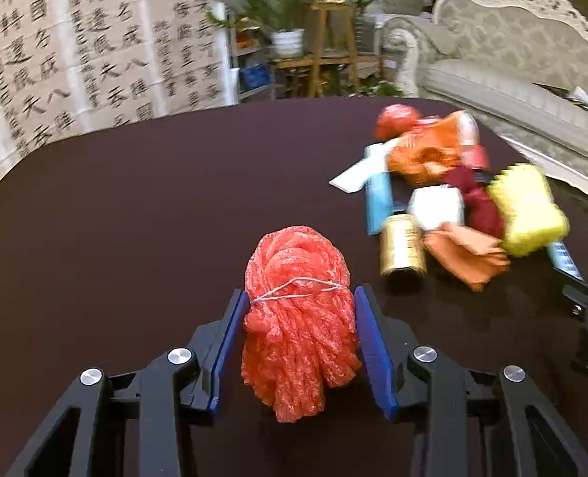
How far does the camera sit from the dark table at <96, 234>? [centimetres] 22.5
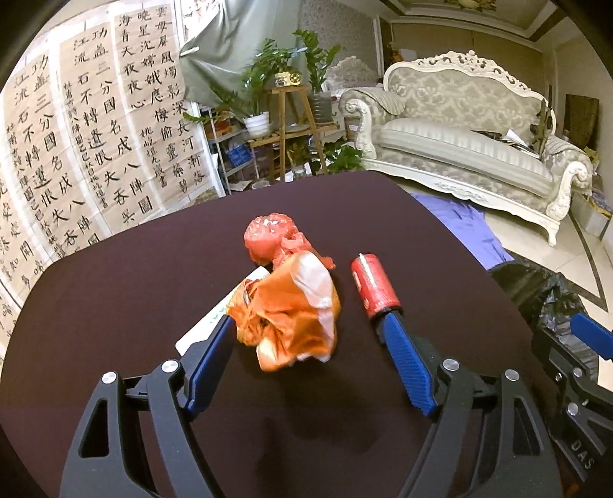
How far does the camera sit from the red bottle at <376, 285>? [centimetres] 15.5
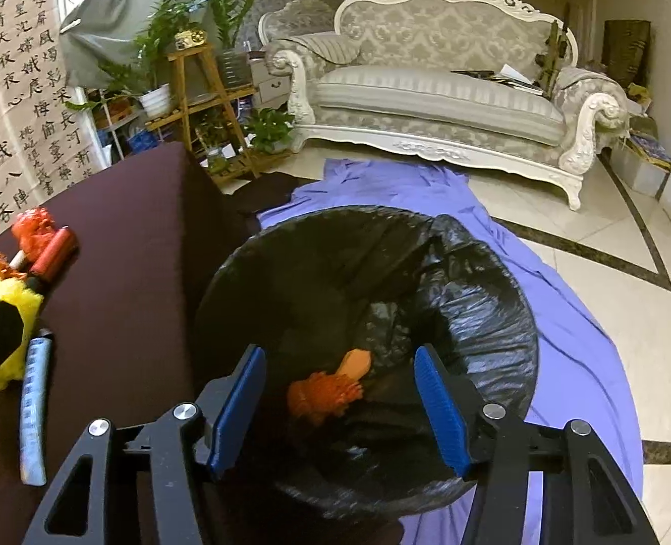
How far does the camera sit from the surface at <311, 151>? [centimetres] 173.0
